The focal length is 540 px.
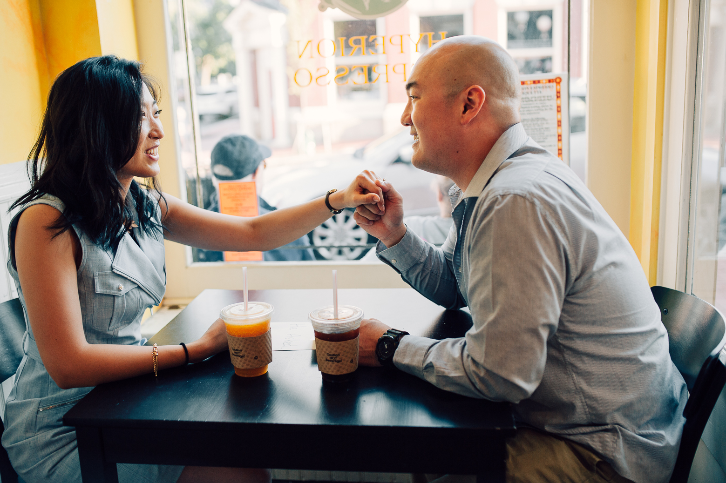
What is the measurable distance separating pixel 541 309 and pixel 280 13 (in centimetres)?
196

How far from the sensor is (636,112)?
2256 mm

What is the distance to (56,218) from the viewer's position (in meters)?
1.26

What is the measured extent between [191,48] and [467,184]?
1686 mm

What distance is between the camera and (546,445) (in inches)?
45.3

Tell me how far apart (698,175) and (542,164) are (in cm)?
102

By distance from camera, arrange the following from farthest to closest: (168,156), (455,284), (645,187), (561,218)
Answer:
(168,156)
(645,187)
(455,284)
(561,218)

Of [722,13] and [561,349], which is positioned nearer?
[561,349]

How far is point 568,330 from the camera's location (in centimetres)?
113

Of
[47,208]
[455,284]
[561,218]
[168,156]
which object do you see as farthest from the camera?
[168,156]

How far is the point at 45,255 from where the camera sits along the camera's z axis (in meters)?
1.21

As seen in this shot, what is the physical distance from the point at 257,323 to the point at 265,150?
60.7 inches

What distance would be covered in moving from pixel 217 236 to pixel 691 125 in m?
1.69

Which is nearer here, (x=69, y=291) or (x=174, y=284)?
(x=69, y=291)

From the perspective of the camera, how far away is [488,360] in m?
1.03

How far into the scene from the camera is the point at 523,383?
102cm

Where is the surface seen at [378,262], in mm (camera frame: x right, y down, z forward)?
(75, 99, 2541)

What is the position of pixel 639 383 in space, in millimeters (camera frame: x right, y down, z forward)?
(572, 294, 1126)

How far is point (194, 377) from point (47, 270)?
1.33 ft

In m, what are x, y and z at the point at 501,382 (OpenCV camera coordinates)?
(0.26, 0.27, 1.03)

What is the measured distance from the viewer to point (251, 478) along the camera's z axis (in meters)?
1.46

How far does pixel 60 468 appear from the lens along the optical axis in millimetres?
1249
